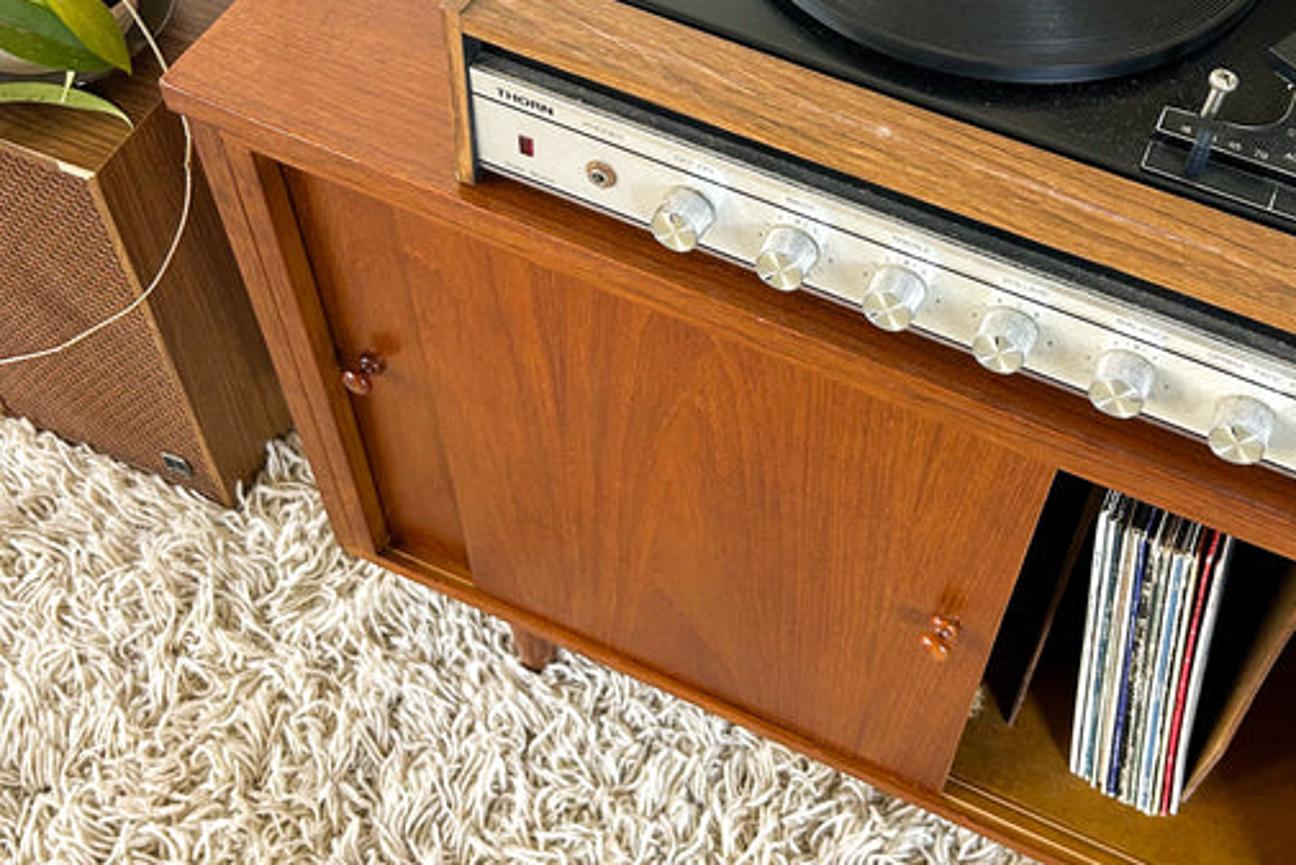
**Question:** In the real world, how wide is the stack of record sleeves at 1145,650?
**Answer:** 8 cm

